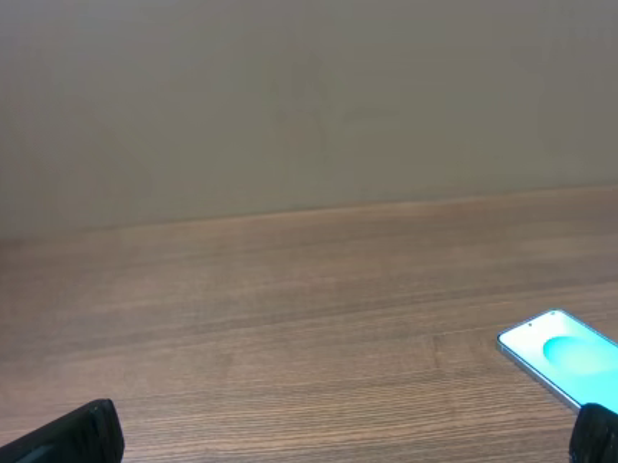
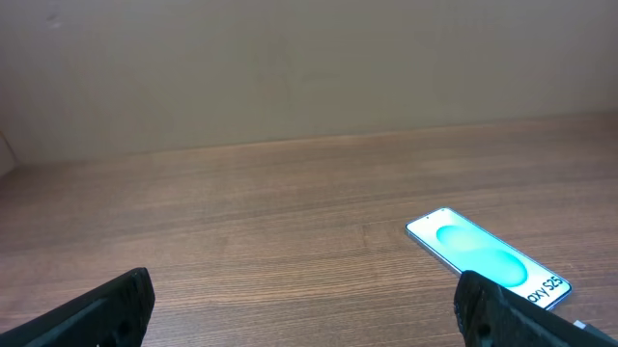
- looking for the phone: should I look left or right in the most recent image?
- right
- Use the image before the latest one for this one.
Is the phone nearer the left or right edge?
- right
